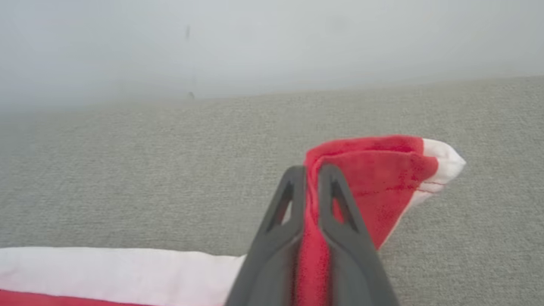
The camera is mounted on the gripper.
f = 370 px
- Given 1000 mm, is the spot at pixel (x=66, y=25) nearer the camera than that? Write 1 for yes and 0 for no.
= 1
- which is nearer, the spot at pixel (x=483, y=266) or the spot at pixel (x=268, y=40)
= spot at pixel (x=483, y=266)
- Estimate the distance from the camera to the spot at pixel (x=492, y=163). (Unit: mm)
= 250
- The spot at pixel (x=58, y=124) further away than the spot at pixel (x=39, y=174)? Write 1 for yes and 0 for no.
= 1
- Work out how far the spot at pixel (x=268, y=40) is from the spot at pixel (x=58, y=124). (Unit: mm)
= 252
